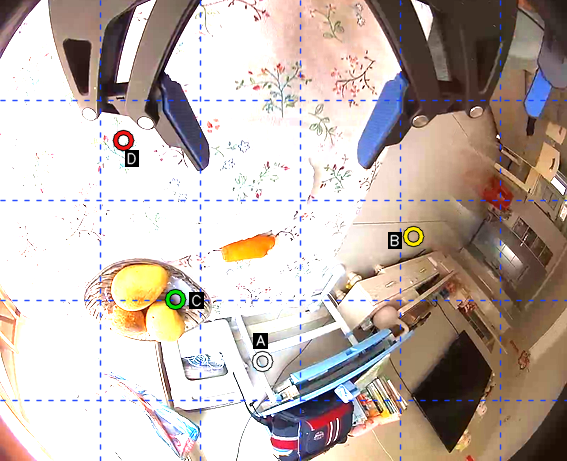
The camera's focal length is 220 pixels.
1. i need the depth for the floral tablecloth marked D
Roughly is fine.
0.11 m
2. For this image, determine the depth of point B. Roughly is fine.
1.54 m
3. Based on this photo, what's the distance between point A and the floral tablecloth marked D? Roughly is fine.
1.19 m
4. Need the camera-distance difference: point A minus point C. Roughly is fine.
0.77 m
